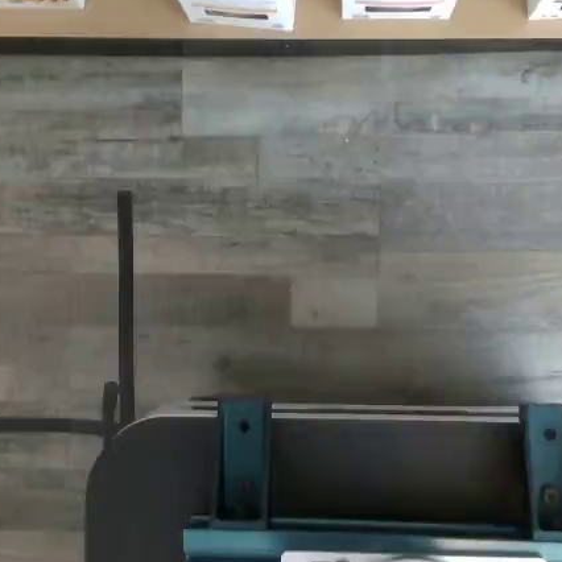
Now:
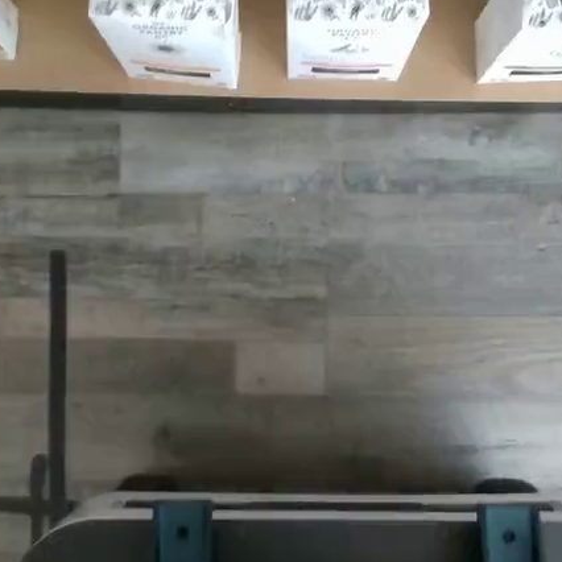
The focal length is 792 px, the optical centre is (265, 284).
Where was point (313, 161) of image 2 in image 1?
[366, 102]
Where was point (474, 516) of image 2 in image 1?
[517, 418]
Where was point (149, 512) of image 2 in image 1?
[214, 412]
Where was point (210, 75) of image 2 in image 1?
[267, 17]
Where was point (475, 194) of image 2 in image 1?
[527, 132]
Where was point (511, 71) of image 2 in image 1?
[561, 6]
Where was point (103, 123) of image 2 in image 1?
[167, 69]
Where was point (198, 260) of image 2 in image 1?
[256, 199]
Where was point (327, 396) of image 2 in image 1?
[380, 328]
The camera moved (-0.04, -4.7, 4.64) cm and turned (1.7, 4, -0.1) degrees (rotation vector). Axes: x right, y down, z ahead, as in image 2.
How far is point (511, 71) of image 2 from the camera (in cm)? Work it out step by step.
Match in image 1: (561, 6)
Lens distortion: small
With the camera's turn undone = (561, 6) rotated by (-1.7, -4, 0.1) degrees = (497, 39)
Disparity in y = 39 − 71 = -32 px
Pixels from centre = 39 − 284 = -245 px
Depth = (focal length × move down − pixels from centre × move ahead) ÷ disparity = (792 × (-4.7) − (-245) × 4.64) ÷ (-32) = (-3722.4 − (-1136.8)) ÷ (-32) = -2585.6 ÷ (-32) = 80.8 cm
